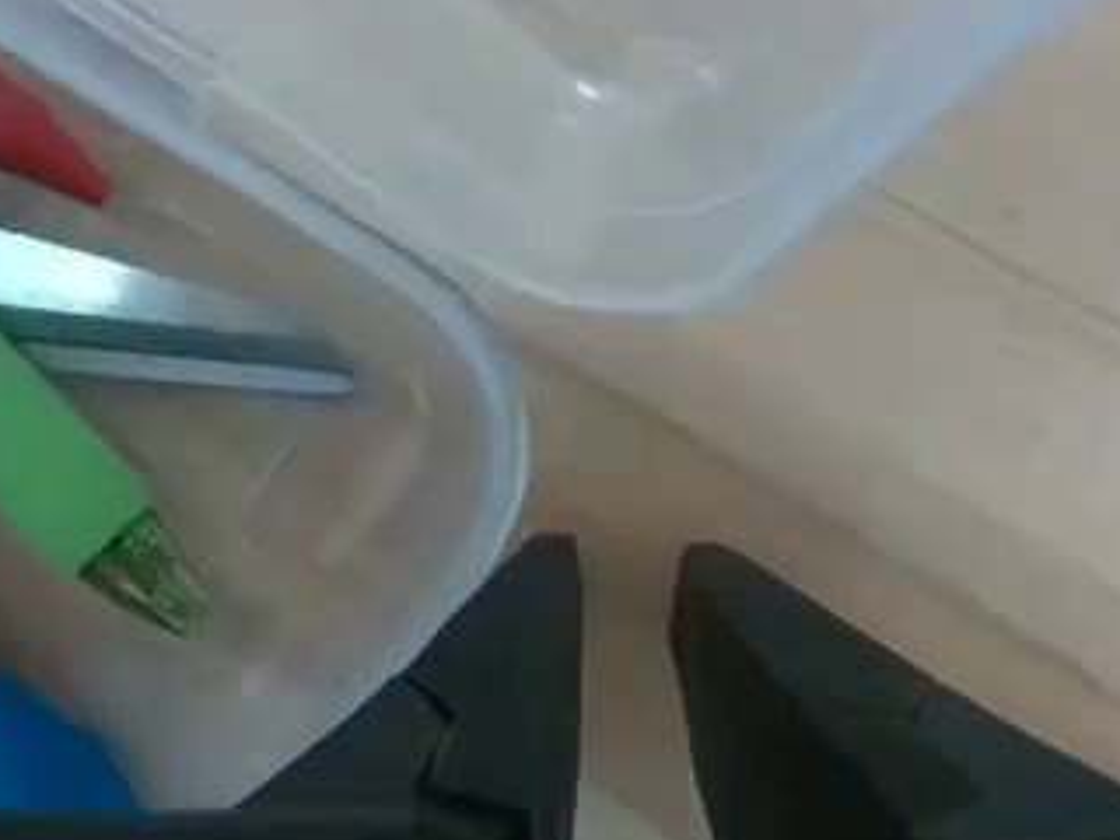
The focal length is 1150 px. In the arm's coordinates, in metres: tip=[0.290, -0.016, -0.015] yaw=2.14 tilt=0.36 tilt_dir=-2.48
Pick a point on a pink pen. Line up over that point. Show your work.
Pink pen: at (5, 754)
Where the gripper would land: (634, 570)
Error right in the image: about -0.061 m
Error up in the image: about -0.018 m
Image right, in the arm's axes = (cos(yaw), sin(yaw)) = (cos(2.14), sin(2.14)) = (-0.539, 0.842)
Image up, in the arm's axes = (-sin(yaw), cos(yaw)) = (-0.842, -0.539)
Move = error right * image right + error up * image up = -0.061 * (-0.539, 0.842) + (-0.018) * (-0.842, -0.539) = (0.048, -0.042) m
New position = tip + move = (0.290, -0.016) + (0.048, -0.042) = (0.338, -0.058) m
Length of the move = sqrt(0.048^2 + (-0.042)^2) = 0.064 m
Lined up before moving (within 0.02 m)? 0.064 >= 0.02, so no
